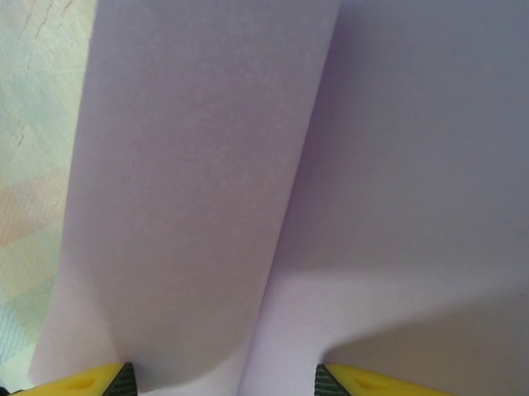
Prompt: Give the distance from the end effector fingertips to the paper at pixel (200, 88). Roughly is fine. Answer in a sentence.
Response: The Euclidean distance from the gripper fingertips to the paper at pixel (200, 88) is 0.07 metres.

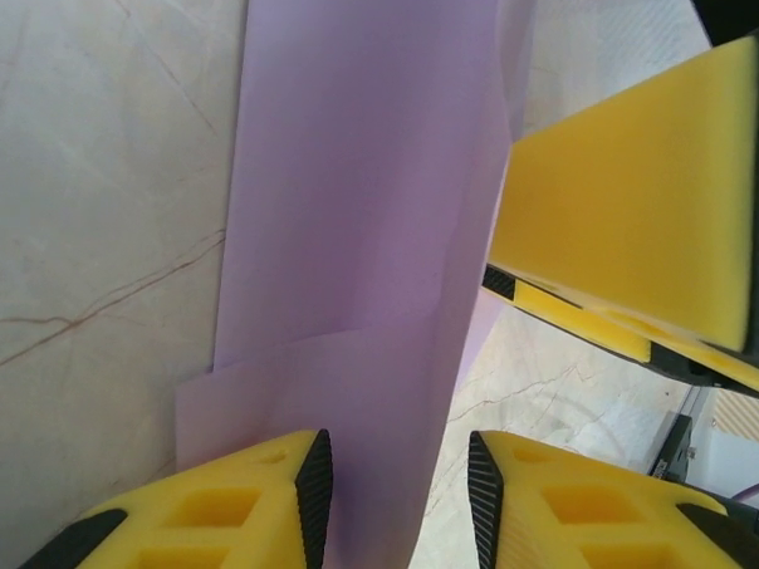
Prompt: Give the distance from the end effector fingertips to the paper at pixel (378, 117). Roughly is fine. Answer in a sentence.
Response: The Euclidean distance from the gripper fingertips to the paper at pixel (378, 117) is 0.07 metres.

